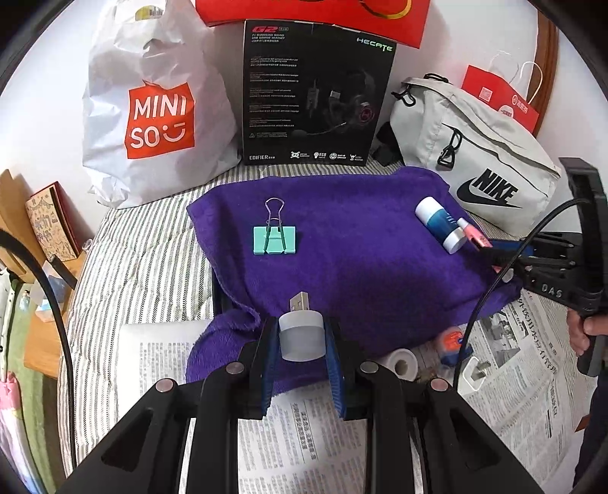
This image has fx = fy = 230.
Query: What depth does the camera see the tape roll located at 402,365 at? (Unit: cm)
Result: Its depth is about 14.9 cm.
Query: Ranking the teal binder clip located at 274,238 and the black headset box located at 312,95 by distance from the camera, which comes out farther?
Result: The black headset box sits farther back.
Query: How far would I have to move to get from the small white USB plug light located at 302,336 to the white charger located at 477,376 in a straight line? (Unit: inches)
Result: About 6.5 in.
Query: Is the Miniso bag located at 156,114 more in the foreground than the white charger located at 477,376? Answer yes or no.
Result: No
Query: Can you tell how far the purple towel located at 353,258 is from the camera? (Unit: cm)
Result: It's 23.6 cm away.
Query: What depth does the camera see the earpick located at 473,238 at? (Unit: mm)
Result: It's about 195 mm away.
